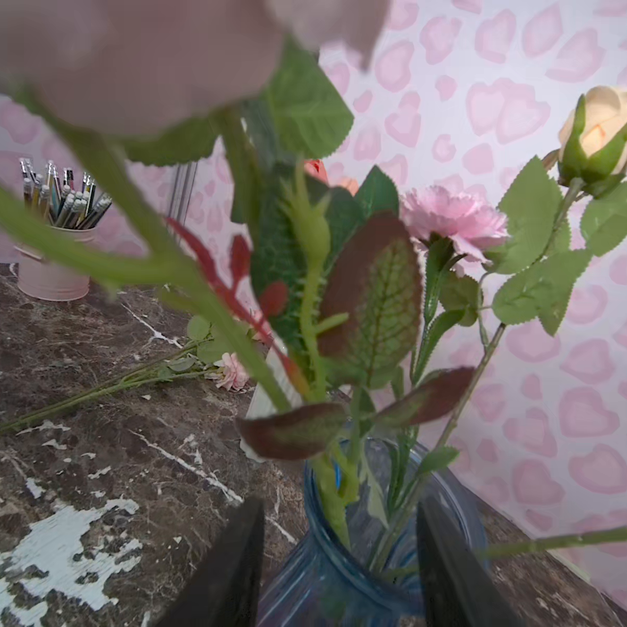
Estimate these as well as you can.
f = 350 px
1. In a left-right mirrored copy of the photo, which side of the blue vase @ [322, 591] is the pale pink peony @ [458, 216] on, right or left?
left
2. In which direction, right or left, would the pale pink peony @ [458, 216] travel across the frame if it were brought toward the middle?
left
